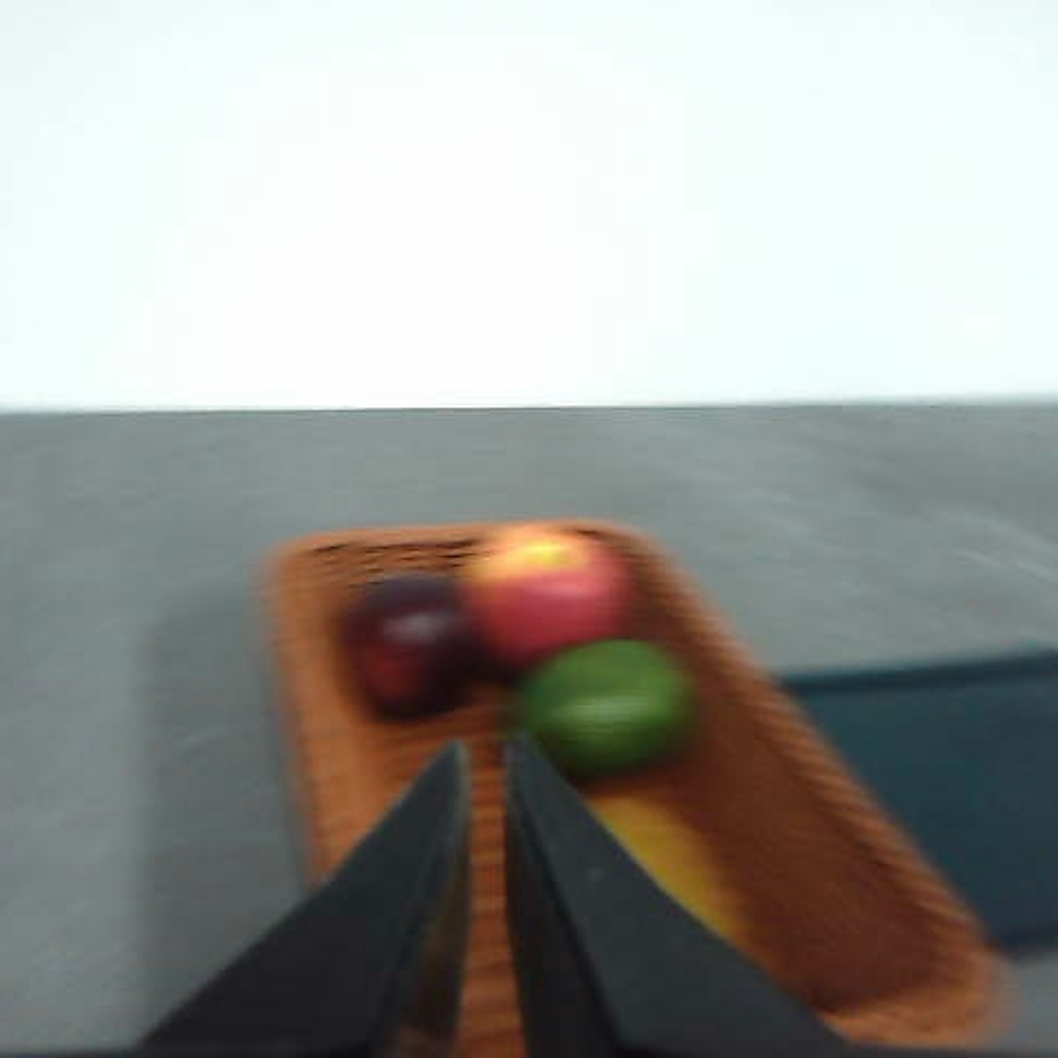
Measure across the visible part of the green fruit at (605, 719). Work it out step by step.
True span ≈ 5.2 cm
Opposite edges: (585, 647), (620, 770)
Span in the image = √((620 − 585)² + (770 − 647)²) = 128 px
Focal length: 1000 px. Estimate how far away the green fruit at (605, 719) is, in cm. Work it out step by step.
Depth = focal length × true span ÷ span in the image = 1000 × 5.2 ÷ 128 = 40.6 cm
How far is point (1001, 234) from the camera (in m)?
0.85
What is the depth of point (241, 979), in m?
0.07
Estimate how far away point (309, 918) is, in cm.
8.3
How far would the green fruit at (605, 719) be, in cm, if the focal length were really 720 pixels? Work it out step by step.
Depth = focal length × true span ÷ span in the image = 720 × 5.2 ÷ 128 = 29.2 cm
